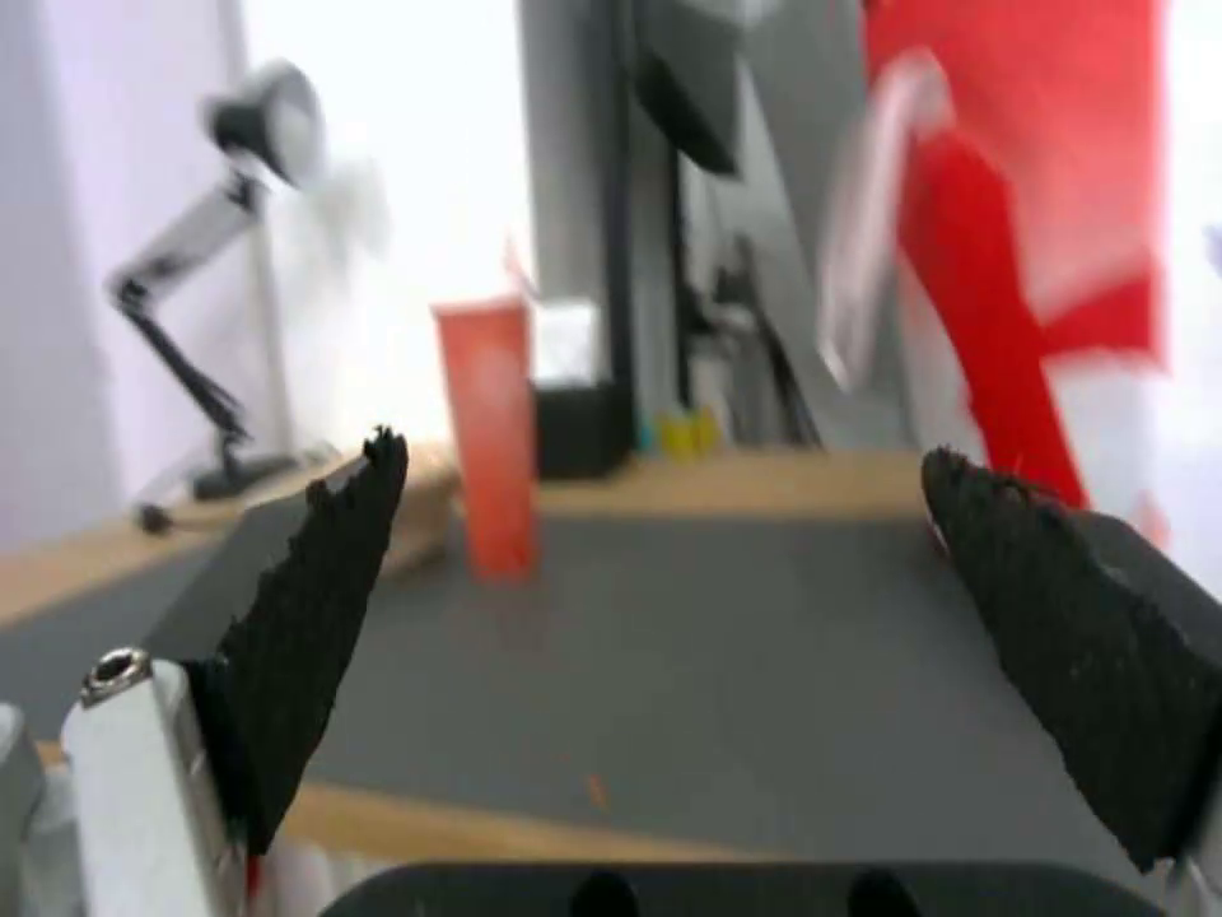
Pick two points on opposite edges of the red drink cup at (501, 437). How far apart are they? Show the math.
Actual size ≈ 6.3 cm
Edge pixels: (457, 444), (534, 433)
Size in the image = √((534 − 457)² + (444 − 433)²) = 78 px
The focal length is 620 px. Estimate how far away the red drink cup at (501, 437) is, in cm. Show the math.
Depth = focal length × actual size ÷ size in the image = 620 × 6.3 ÷ 78 = 50.1 cm
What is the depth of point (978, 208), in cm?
28.6
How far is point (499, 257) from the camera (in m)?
0.958
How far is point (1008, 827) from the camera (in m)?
0.231
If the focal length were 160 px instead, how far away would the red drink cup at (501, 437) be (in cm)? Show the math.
Depth = focal length × actual size ÷ size in the image = 160 × 6.3 ÷ 78 = 12.9 cm
